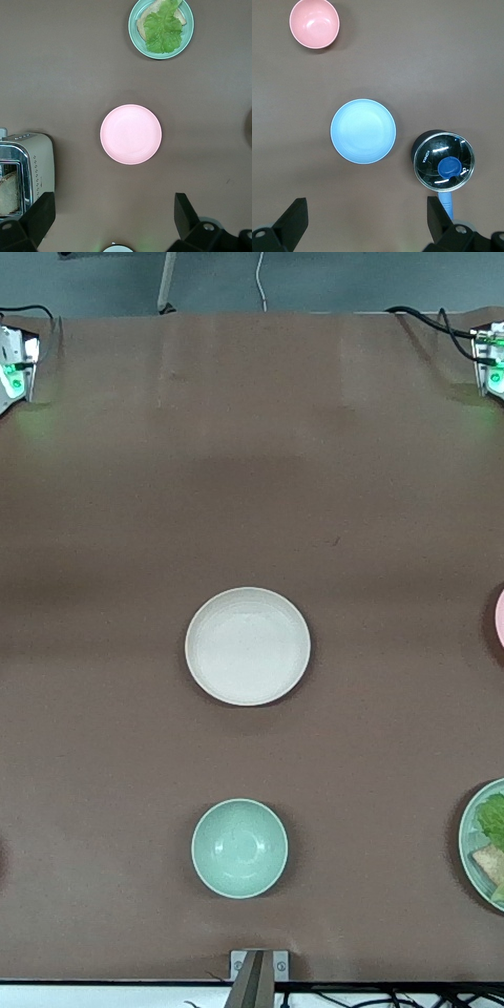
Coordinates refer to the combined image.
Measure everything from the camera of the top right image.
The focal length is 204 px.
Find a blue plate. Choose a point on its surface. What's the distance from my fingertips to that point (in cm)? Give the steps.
Where the fingertips would meet: pixel (367, 200), depth ≈ 16.4 cm
Blue plate: pixel (362, 130), depth ≈ 63.8 cm
Forward = object depth − fingertip depth = 63.8 − 16.4 = 47.4 cm
Right of the fingertips ≈ -4.5 cm
Down from the fingertips ≈ -4.7 cm
Straight-line distance = √(forward² + right² + down²) = √(47.4² + (-4.5)² + (-4.7)²) = 47.8 cm
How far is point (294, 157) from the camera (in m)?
0.659
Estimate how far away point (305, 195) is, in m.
0.675
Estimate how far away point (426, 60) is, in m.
0.618
